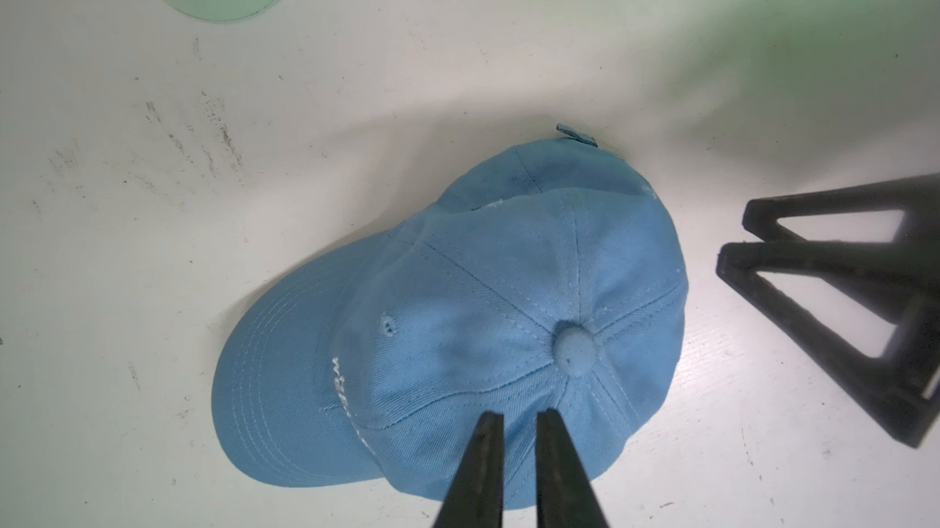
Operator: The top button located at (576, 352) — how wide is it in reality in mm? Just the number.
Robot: 17
